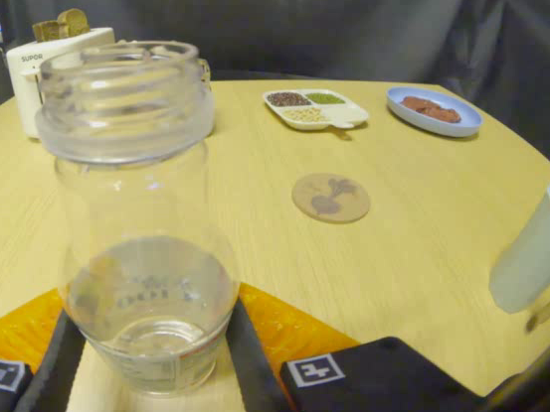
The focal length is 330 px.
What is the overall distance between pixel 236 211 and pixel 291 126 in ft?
0.717

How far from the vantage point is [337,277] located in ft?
0.885

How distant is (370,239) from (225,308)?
0.229m

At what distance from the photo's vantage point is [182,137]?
7.1 cm

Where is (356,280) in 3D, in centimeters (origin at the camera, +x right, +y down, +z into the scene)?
(7.3, 7.3, 26.9)

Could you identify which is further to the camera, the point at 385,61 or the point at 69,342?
the point at 385,61

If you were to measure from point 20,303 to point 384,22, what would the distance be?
1.006m

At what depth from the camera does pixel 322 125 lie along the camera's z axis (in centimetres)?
47.5

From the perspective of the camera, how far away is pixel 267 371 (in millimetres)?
88

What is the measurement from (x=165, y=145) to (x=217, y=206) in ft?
0.843

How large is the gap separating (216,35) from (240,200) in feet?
1.901

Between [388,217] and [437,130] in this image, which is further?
[437,130]

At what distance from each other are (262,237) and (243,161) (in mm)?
137

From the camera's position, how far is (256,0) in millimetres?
637

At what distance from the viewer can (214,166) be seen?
0.374 m

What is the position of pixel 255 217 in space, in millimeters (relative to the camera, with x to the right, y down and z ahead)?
(-19, 13, 319)

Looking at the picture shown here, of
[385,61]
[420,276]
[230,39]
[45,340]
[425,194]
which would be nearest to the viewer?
[45,340]

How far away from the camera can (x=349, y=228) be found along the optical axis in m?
0.324

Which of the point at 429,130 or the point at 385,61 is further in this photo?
the point at 385,61

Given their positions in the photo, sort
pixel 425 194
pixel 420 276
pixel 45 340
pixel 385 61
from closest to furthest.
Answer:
pixel 45 340 < pixel 420 276 < pixel 425 194 < pixel 385 61

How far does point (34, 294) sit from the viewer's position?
205 mm

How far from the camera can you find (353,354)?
0.291 feet

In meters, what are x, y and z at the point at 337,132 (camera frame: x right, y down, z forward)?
(0.101, -0.123, 0.486)
